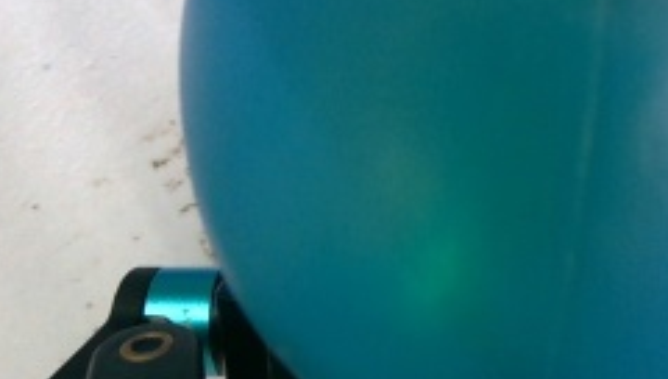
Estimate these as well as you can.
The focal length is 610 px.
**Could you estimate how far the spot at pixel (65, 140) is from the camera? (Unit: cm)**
23.2 centimeters

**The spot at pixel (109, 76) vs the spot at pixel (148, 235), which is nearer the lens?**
the spot at pixel (148, 235)

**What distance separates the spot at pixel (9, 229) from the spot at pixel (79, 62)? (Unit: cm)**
7.3 centimeters

